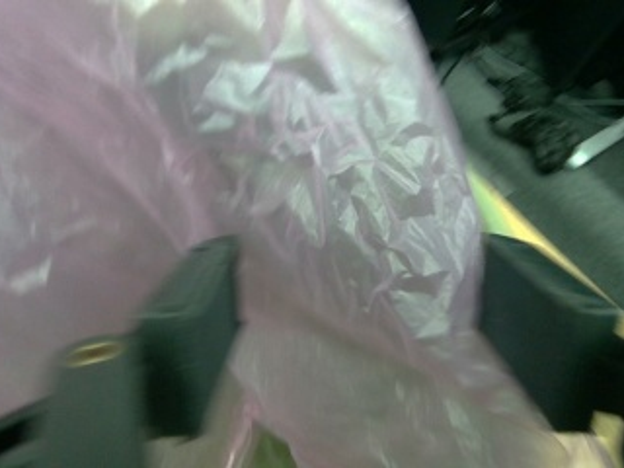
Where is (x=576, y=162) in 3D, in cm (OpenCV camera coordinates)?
(92.8, -25.0, 145.5)

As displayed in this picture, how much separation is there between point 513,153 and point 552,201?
0.216m

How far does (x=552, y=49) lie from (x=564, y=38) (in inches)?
2.45

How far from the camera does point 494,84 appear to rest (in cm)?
164.3

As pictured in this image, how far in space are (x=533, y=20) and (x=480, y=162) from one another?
2.408 feet

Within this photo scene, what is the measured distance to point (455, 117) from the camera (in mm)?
1499

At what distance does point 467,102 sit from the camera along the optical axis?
1.554 metres

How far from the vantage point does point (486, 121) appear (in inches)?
59.79

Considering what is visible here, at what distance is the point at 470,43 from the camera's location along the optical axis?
5.494 ft

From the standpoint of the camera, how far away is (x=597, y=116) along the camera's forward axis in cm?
164.0

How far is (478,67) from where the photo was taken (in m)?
1.681

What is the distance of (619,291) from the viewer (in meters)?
1.244

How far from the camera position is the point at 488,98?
1591 mm

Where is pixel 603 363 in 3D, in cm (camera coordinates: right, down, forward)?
(4.5, 2.0, 6.4)

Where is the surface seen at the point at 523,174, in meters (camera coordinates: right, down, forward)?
(0.721, -0.203, 1.420)

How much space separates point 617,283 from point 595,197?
329mm
